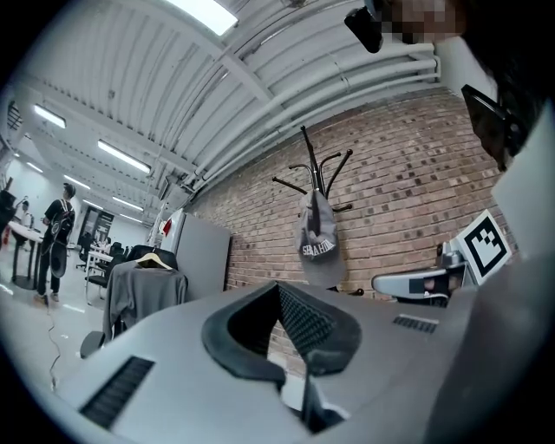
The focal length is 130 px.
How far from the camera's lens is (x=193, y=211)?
2.605m

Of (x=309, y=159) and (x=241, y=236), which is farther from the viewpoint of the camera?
(x=241, y=236)

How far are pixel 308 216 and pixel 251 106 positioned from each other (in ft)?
5.920

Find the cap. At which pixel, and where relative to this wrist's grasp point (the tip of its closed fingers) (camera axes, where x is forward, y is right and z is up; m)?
(317, 238), offset (0.213, 0.095, 0.008)

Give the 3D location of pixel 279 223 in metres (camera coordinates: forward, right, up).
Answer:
(1.070, 0.020, -0.017)

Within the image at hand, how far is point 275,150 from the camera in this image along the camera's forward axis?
4.918 ft

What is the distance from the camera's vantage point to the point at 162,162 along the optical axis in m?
2.013

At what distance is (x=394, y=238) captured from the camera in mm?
567

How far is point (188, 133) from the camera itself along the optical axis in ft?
5.239

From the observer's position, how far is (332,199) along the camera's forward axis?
2.825 feet

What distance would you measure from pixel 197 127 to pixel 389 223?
98.14 inches

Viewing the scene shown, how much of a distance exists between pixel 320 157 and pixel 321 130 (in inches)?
15.74

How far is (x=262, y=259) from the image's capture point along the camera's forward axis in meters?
1.050

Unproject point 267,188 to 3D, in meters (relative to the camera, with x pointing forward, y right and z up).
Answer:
(1.312, -0.099, 0.334)

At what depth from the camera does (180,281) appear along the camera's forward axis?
0.685 m

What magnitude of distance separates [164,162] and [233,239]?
238.6 cm

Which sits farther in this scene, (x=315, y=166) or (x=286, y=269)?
(x=286, y=269)
